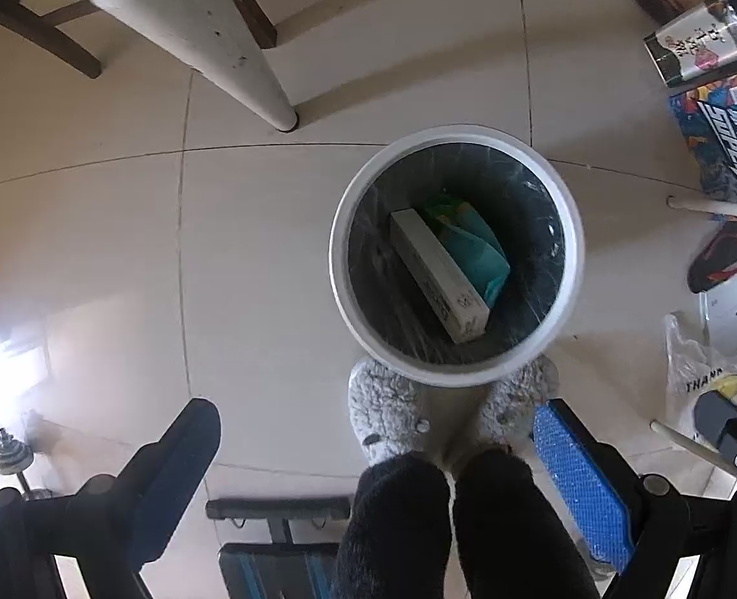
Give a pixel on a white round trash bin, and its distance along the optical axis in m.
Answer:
[575,251], 0.356 m

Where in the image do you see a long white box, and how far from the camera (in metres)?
[439, 277], 0.455 metres

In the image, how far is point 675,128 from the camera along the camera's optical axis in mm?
574

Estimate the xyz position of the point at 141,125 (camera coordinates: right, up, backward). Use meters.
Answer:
(-0.432, 0.326, -0.599)

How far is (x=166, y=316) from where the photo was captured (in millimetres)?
661

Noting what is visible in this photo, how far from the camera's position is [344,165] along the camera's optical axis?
611mm

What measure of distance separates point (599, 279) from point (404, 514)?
0.524m

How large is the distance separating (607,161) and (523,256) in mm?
350

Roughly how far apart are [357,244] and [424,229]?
0.152 meters

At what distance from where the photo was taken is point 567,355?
0.660 m

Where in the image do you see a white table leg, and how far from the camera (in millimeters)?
[218, 27], 235 millimeters

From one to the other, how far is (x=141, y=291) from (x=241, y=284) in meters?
0.210

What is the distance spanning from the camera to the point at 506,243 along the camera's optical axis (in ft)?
1.613

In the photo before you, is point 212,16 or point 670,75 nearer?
point 212,16

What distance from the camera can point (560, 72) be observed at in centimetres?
56.9

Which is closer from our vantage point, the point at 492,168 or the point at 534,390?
the point at 492,168

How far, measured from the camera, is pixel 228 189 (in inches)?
24.39

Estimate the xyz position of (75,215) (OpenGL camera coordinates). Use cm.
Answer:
(-60.5, 16.8, -63.1)

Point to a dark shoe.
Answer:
[718, 257]

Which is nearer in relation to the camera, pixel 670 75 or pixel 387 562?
pixel 387 562

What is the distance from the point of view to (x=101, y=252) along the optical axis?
0.643 m
